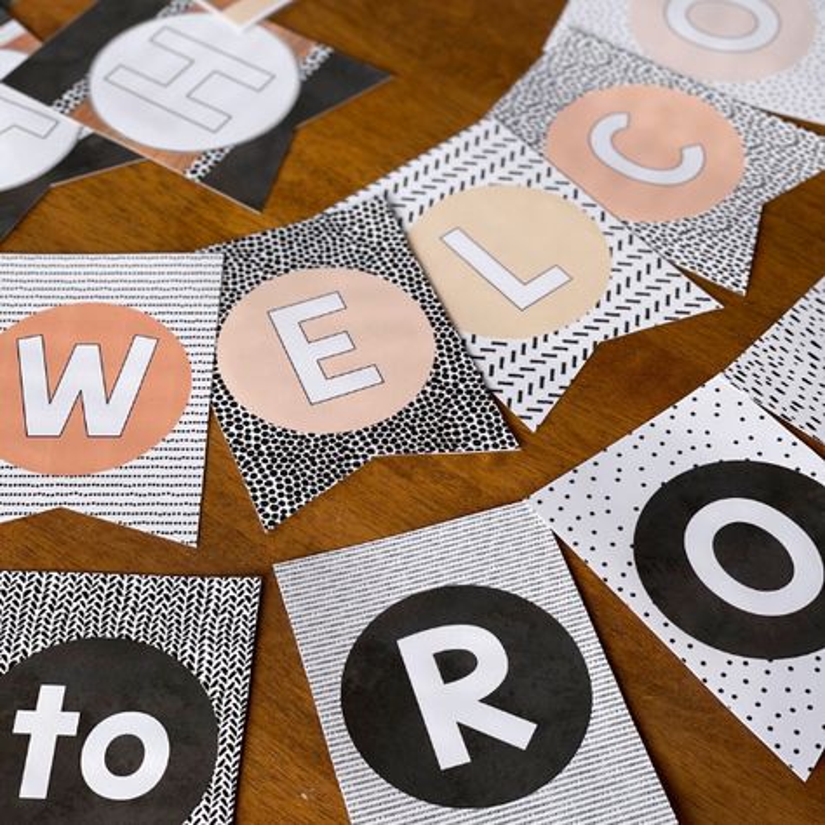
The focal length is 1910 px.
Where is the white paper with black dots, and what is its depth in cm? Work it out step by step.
Position in the image: (599, 310)
Endpoints: (425, 154), (610, 338)
Size in the image = √((610 − 425)² + (338 − 154)²) = 261 px
Real size ≈ 14.3 cm
Distance = focal length × real size ÷ size in the image = 1910 × 14.3 ÷ 261 = 104.6 cm
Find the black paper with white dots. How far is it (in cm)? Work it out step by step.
Position in the image: (404, 432)
Endpoints: (331, 213), (362, 463)
Size in the image = √((362 − 331)² + (463 − 213)²) = 252 px
Real size ≈ 13.2 cm
Distance = focal length × real size ÷ size in the image = 1910 × 13.2 ÷ 252 = 100.0 cm
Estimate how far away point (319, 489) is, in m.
0.971
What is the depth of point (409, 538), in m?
0.956
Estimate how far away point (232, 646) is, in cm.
91.8
